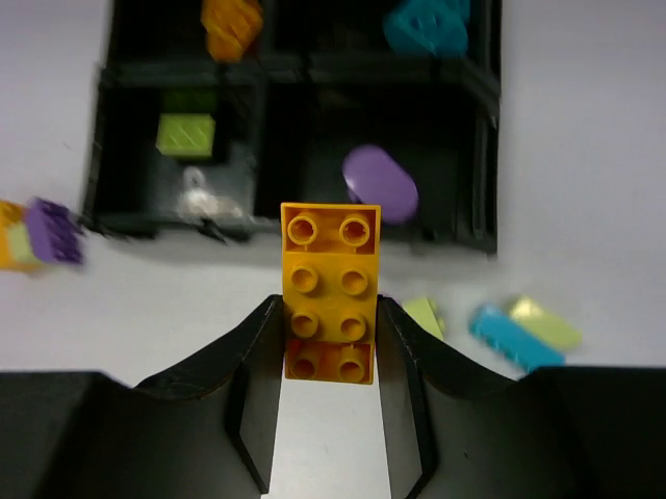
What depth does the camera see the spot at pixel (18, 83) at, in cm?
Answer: 42.4 centimeters
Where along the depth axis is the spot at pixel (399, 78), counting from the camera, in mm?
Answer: 277 millimeters
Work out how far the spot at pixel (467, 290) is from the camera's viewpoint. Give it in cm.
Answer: 32.3 centimeters
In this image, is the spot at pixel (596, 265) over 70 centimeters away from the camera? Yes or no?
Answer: no
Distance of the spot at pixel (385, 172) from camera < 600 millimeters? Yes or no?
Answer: yes
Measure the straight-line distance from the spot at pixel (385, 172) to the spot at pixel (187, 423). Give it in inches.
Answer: 10.8 inches
